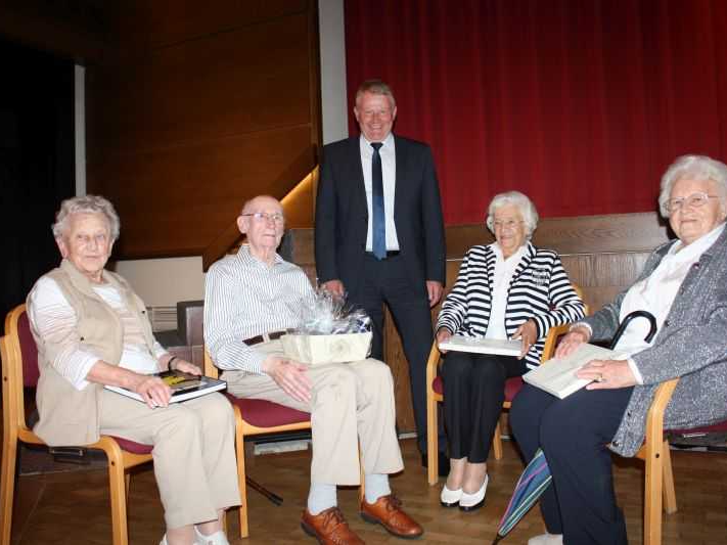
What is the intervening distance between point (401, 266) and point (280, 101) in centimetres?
339

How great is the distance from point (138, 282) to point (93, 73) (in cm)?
236

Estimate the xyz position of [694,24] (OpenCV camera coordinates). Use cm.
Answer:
(247, -185, 469)

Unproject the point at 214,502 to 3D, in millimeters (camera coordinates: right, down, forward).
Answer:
(-469, 723, 1982)

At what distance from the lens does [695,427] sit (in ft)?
5.98

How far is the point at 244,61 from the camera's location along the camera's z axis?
19.6 feet

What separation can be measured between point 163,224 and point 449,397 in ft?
15.6

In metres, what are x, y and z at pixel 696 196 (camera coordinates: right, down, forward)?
(1.03, -0.23, 1.94)

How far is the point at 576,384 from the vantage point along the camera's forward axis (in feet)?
5.81

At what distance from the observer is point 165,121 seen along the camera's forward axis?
6.45 metres

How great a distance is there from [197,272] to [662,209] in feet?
16.2

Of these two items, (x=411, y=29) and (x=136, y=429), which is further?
(x=411, y=29)

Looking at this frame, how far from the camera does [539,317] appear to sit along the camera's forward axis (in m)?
2.52

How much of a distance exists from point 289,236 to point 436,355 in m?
1.21

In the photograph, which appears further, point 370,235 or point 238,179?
point 238,179

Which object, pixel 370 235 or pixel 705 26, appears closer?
pixel 370 235

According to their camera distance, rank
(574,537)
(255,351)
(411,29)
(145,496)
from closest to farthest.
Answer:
1. (574,537)
2. (255,351)
3. (145,496)
4. (411,29)

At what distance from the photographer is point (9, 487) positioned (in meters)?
2.00

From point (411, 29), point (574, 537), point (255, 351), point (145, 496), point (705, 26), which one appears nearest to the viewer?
point (574, 537)

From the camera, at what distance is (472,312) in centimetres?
277

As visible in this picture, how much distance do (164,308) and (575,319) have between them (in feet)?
13.3

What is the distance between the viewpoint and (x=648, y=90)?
16.0ft

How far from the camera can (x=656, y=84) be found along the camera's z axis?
485 centimetres
